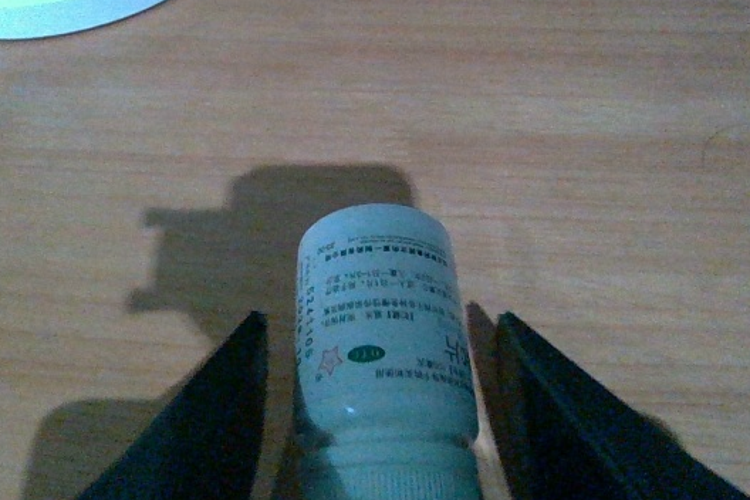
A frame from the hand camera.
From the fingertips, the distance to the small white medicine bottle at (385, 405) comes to 21 mm.
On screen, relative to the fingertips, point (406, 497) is lower.
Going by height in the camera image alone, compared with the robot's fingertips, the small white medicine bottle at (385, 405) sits lower.
